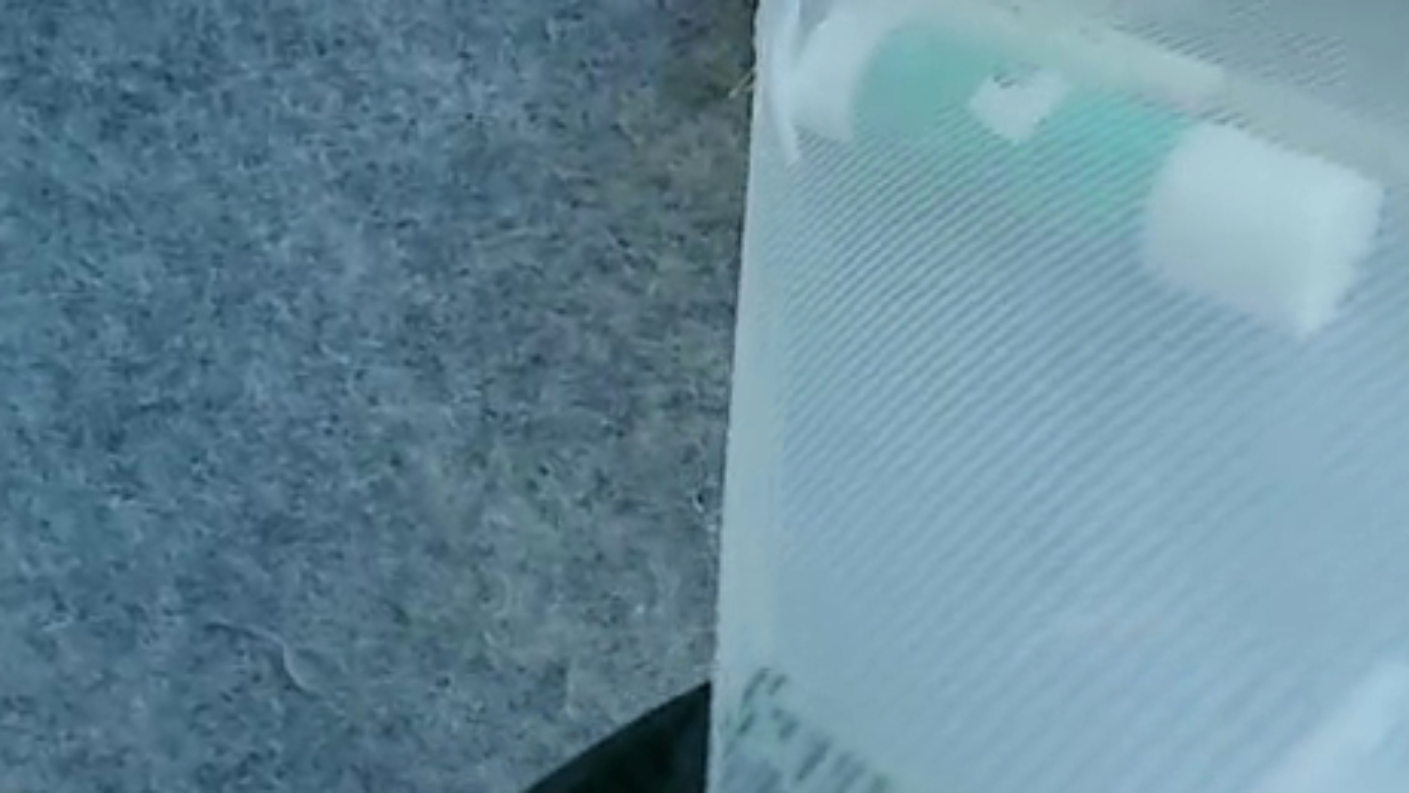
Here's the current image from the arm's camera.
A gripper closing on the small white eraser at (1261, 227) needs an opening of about 4.1 centimeters.
